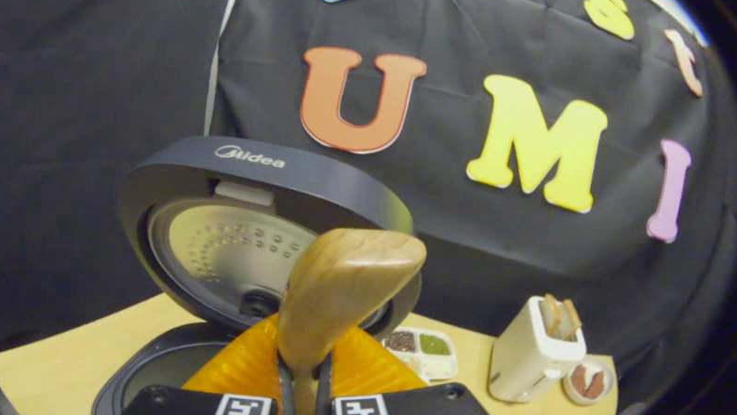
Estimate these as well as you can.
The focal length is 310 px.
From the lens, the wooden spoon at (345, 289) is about 80 mm away.
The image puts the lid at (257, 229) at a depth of 173 mm.
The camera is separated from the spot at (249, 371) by 84 mm.
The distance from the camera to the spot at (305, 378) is 95 mm.
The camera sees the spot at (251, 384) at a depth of 77 mm.
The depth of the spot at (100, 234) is 647 mm.
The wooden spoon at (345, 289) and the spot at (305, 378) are 53 mm apart.
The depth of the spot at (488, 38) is 633 mm.
